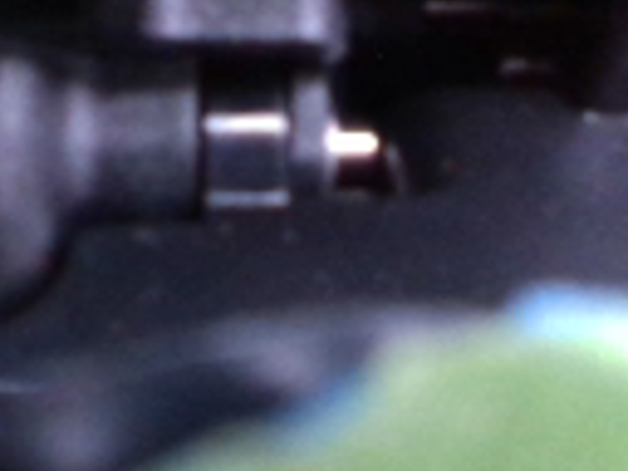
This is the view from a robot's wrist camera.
Input: How far from the camera would you say point (x=507, y=169) is (mm)?
Output: 86 millimeters
Input: What's the depth to point (x=527, y=56) (mm)?
Output: 96 millimeters
Input: How far does the camera sit from point (x=247, y=272) (mm)?
Output: 80 millimeters
Input: How far away from the viewer does point (x=311, y=174) sit (mm)?
Output: 85 millimeters
Input: Need depth of point (x=522, y=66) from the camera. Measure in mm.
Output: 96 millimeters
Input: Between point (x=394, y=134) and point (x=527, y=56), what's the distance (mm)?
Output: 13 millimeters
Input: What's the distance to point (x=581, y=272) from the camera position (mm)?
Output: 83 millimeters
